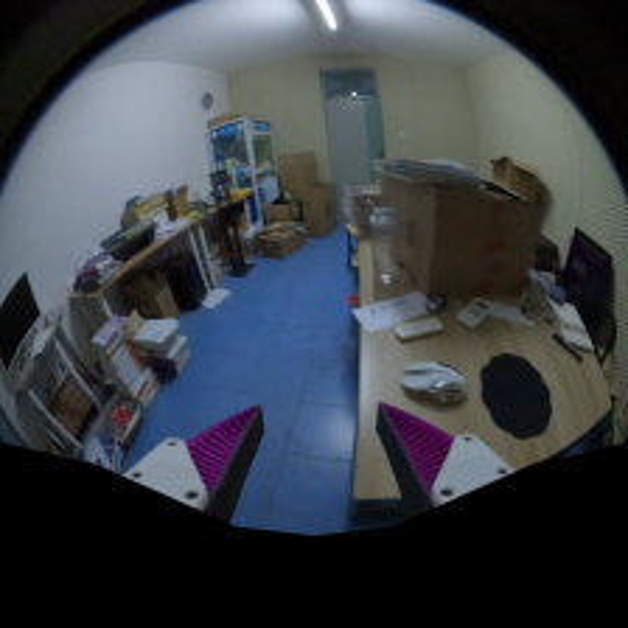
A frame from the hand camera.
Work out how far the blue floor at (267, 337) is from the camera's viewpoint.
Roughly 5.5ft.
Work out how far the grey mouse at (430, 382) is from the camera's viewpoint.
Roughly 1.2ft.
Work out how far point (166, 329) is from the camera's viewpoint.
Roughly 4.4ft.
